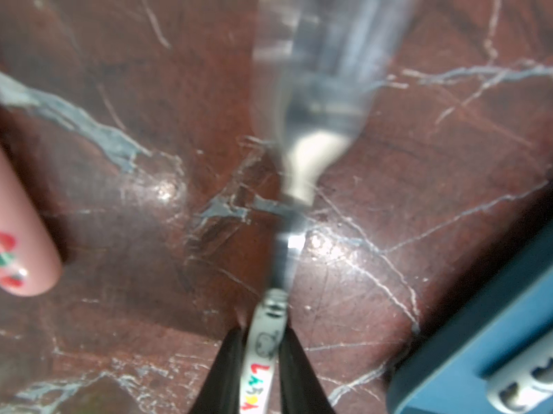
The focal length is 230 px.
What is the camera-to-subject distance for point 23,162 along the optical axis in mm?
56

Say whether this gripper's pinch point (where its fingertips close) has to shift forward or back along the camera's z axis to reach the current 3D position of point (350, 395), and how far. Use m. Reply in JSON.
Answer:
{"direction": "forward", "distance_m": 0.027}

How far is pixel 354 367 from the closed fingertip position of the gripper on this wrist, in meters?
0.050

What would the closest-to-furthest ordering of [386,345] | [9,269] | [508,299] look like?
1. [9,269]
2. [508,299]
3. [386,345]

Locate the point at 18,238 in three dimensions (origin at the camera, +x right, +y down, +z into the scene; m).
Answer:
(-0.066, 0.007, 0.054)

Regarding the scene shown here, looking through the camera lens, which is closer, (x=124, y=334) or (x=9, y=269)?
(x=9, y=269)

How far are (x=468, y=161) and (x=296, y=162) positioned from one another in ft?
0.163

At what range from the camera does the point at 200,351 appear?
0.314 feet

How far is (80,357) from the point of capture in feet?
0.295

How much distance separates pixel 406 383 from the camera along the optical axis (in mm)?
99

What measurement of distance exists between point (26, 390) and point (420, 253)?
173mm

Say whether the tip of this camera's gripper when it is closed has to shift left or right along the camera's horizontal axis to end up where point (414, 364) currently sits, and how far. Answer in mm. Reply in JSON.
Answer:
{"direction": "right", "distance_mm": 63}

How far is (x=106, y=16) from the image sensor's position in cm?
4.6

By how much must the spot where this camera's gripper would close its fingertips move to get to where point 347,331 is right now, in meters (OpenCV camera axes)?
(0.036, -0.002, 0.004)

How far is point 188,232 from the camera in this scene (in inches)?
2.77

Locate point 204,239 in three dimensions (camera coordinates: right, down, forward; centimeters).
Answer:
(-2.3, 1.0, 7.2)

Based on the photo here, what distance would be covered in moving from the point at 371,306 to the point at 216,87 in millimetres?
90

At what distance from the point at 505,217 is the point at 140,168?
114 mm

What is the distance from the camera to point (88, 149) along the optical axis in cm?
5.7

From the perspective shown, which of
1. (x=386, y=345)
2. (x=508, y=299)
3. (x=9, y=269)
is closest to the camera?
(x=9, y=269)

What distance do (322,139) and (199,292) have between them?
0.207ft

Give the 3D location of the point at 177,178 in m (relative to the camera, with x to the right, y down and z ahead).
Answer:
(-0.028, -0.008, 0.063)

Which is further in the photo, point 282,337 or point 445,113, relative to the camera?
point 282,337

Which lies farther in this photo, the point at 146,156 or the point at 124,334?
the point at 124,334

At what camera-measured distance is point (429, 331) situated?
104mm

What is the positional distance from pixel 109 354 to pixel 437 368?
0.128m

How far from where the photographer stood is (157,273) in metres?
0.076
